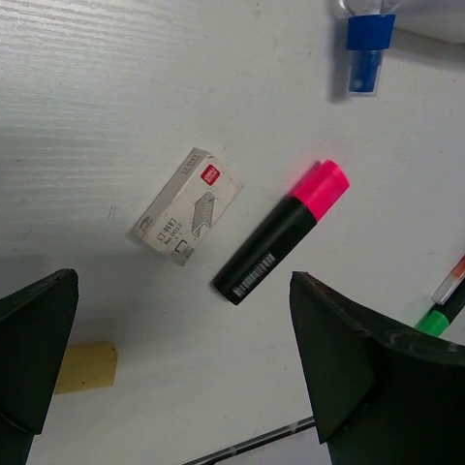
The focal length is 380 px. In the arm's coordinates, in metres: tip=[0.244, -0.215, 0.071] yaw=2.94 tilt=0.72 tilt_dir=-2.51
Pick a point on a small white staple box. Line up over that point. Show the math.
Small white staple box: at (201, 189)
Where the gripper would land: (133, 236)
Offset right in the picture ≈ 0.033 m
Offset up in the picture ≈ 0.022 m
Picture right, in the arm's axes = (cos(yaw), sin(yaw)) = (cos(2.94), sin(2.94)) = (-0.980, 0.200)
Picture up, in the arm's axes = (-sin(yaw), cos(yaw)) = (-0.200, -0.980)
Move = offset right × picture right + offset up × picture up = 0.033 × (-0.980, 0.200) + 0.022 × (-0.200, -0.980) = (-0.037, -0.015) m
Target = tip + move = (0.244, -0.215) + (-0.037, -0.015) = (0.207, -0.230) m
Distance to move = √((-0.037)² + (-0.015)²) = 0.040 m
Lined up to begin with (within 0.02 m)? 0.040 ≥ 0.02, so no
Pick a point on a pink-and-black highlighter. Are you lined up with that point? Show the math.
Pink-and-black highlighter: at (300, 210)
Where the gripper would land: (133, 236)
Offset right in the picture ≈ 0.102 m
Offset up in the picture ≈ 0.000 m
Picture right, in the arm's axes = (cos(yaw), sin(yaw)) = (cos(2.94), sin(2.94)) = (-0.980, 0.200)
Picture up, in the arm's axes = (-sin(yaw), cos(yaw)) = (-0.200, -0.980)
Move = offset right × picture right + offset up × picture up = 0.102 × (-0.980, 0.200) + 0.000 × (-0.200, -0.980) = (-0.100, 0.020) m
Target = tip + move = (0.244, -0.215) + (-0.100, 0.020) = (0.144, -0.195) m
Distance to move = √((-0.100)² + 0.020²) = 0.102 m
Lined up (within 0.02 m)? 0.102 ≥ 0.02, so no
